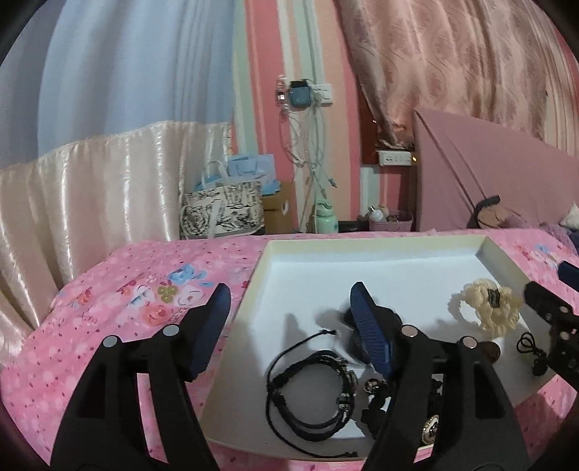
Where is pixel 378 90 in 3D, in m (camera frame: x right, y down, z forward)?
(0.346, -0.551, 0.694)

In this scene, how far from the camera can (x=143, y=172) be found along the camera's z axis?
15.75 inches

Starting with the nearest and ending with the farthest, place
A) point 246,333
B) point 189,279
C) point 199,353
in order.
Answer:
point 199,353 < point 246,333 < point 189,279

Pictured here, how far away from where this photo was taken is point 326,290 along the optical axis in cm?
24.3

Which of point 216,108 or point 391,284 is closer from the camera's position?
point 391,284

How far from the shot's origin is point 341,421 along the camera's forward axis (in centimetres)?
10.4

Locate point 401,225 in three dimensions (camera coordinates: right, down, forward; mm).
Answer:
(477, -27, 874)

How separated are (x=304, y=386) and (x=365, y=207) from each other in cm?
93.1

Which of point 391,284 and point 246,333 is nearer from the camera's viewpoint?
point 246,333

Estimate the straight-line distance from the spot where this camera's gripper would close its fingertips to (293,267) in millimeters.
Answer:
154

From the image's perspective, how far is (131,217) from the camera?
0.414 m

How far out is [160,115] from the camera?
378mm

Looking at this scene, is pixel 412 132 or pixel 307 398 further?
pixel 412 132

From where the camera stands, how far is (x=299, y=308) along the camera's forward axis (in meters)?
0.220

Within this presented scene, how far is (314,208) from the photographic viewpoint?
0.998m

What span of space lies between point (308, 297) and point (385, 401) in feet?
0.467

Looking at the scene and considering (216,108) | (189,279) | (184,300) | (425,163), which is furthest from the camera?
(216,108)

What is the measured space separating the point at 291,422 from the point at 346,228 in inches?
36.57

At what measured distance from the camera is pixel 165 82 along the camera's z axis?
14.07 inches

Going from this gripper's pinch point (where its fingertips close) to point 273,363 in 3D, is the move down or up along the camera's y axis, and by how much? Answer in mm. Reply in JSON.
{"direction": "down", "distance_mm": 72}

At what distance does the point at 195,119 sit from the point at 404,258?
2.265 feet

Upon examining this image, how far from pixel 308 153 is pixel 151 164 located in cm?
65.9

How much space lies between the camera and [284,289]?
250mm

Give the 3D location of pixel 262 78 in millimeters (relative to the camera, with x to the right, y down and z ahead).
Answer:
(-114, -648, 785)

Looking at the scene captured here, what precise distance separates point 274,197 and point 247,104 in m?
0.462

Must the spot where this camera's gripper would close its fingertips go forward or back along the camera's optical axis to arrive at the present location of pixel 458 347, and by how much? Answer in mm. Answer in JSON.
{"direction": "back", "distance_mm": 73}

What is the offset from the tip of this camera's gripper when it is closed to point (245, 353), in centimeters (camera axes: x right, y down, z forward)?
(-3.7, 6.9, 3.8)
